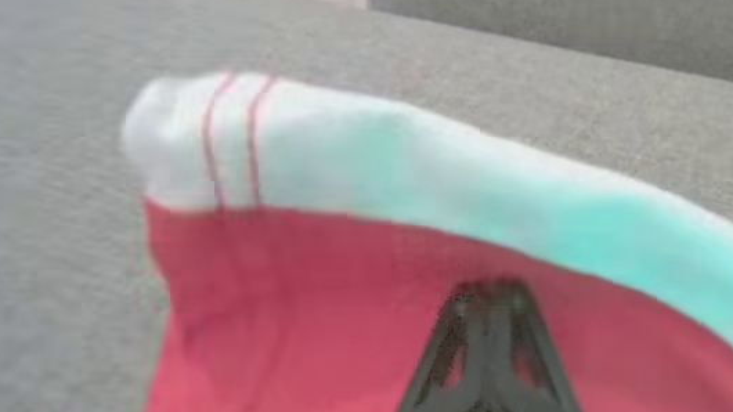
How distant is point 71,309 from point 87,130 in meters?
0.06

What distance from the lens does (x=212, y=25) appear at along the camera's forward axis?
9.16 inches

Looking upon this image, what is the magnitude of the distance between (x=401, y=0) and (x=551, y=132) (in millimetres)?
234

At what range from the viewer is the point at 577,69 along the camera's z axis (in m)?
0.20

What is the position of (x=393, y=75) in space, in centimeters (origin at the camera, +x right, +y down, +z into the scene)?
(0.8, -3.8, 20.3)

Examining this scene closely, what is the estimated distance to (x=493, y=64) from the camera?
20.2 centimetres

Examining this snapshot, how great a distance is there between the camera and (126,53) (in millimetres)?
229

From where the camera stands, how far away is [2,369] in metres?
0.15

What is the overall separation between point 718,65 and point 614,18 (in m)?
0.05

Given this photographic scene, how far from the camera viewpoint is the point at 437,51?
0.686 feet

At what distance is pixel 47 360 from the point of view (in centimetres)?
15.1

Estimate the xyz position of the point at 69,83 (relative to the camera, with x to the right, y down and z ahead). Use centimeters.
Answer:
(-8.7, -3.6, 22.2)

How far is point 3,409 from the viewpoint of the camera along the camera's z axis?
0.475 feet

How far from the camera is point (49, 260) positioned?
0.17m

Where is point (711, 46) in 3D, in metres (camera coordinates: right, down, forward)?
(0.158, -0.074, 0.297)
